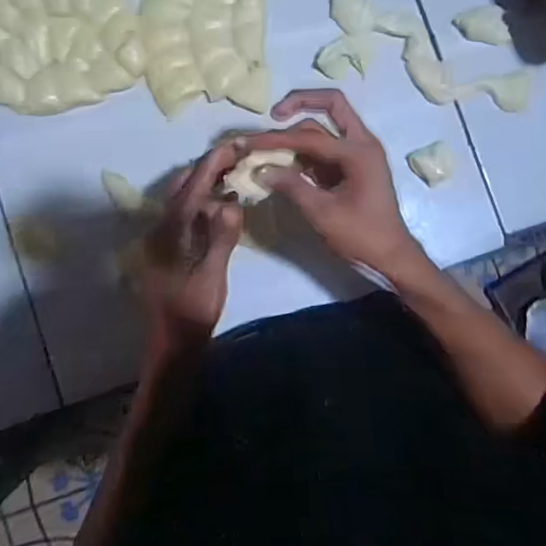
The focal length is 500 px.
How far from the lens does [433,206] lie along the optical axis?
1.803 ft

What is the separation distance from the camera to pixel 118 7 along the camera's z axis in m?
0.491

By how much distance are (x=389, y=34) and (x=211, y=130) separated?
22.4 cm

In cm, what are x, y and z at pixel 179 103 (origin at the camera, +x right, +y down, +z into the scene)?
(-10.0, -18.4, 51.3)

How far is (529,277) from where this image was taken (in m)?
1.462

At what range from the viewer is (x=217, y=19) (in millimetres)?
496

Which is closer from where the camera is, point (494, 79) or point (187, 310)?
point (187, 310)

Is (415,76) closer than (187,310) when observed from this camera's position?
No

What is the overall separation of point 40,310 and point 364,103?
0.406 meters

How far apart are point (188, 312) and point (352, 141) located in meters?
0.160

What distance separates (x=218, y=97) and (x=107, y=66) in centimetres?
11.9

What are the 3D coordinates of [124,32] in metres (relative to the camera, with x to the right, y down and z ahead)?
(-0.156, -0.255, 0.493)

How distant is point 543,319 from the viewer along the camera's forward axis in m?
1.492

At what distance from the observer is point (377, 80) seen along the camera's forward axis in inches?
20.59

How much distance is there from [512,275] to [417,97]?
3.541 ft

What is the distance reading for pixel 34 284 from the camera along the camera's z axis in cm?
52.2

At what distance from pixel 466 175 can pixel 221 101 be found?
280 millimetres

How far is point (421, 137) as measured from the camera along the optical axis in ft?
1.762

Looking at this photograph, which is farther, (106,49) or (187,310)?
(106,49)

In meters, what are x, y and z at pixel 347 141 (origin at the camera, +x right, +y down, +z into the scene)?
(0.050, -0.090, 0.327)

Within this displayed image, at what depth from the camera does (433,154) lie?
1.706 feet
